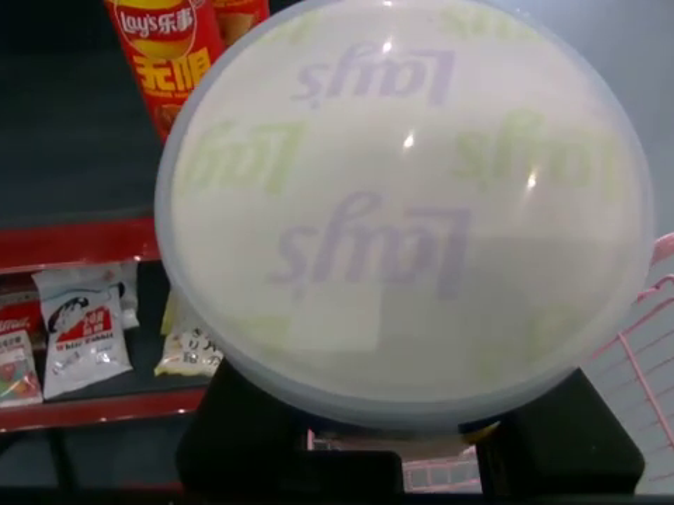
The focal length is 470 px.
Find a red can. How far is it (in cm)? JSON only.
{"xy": [169, 32], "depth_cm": 27.7}
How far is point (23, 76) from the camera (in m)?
0.545
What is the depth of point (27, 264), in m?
0.410
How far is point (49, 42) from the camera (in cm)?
56.6
